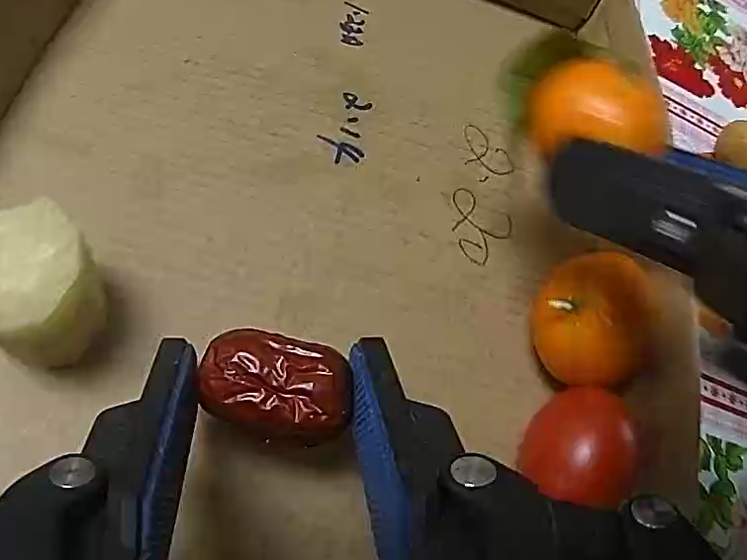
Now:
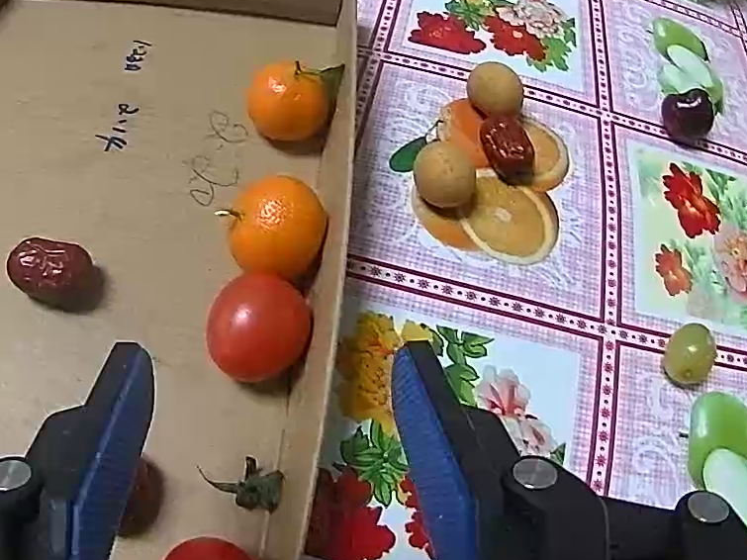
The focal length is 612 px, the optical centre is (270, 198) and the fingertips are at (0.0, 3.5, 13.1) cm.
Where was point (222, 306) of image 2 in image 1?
[551, 430]
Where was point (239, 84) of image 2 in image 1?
[494, 92]
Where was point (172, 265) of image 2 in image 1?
[448, 354]
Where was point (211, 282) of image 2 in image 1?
[497, 379]
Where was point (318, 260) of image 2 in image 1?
[645, 367]
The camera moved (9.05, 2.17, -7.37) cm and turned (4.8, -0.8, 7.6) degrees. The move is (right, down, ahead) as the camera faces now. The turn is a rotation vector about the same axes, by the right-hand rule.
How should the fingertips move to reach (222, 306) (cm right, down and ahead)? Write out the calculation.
Same point in image 1: (551, 430)
Lens distortion: too large to triangulate
Depth ≈ 18.7 cm
Right of the camera = (x − centre x) × depth / focal length = (222 − 270) × 18.7 / 612 = -1.5 cm
Down from the camera = (y − centre y) × depth / focal length = (306 − 198) × 18.7 / 612 = 3.3 cm
From the fingertips = (right, down, depth) − fingertips = (-1.5, 3.3, 18.7) − (0.0, 3.5, 13.1) = (-1.5, -0.2, 5.6) cm
Would the fingertips close on that exact spot? no
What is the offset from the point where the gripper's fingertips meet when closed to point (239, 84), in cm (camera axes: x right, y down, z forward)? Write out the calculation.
Same point in image 1: (494, 92)
Lens distortion: small
Corrected for the turn = (494, 92) rotated by (-4.8, 0.8, -7.6) degrees = (488, 115)
Parallax in x = 488 − 239 = 249 px
Pixels from centre = 488 − 270 = 218 px
Depth = (focal length × move right − pixels from centre × move ahead) / parallax = (612 × 9.05 − 218 × (-7.37)) / 249 = (5538.6 − (-1606.66)) / 249 = 7145.26 / 249 = 28.7 cm
Right of the camera = (x − centre x) × depth / focal length = (239 − 270) × 28.7 / 612 = -1.5 cm
Down from the camera = (y − centre y) × depth / focal length = (84 − 198) × 28.7 / 612 = -5.3 cm
From the fingertips = (right, down, depth) − fingertips = (-1.5, -5.3, 28.7) − (0.0, 3.5, 13.1) = (-1.5, -8.8, 15.6) cm
Would the fingertips close on that exact spot? no
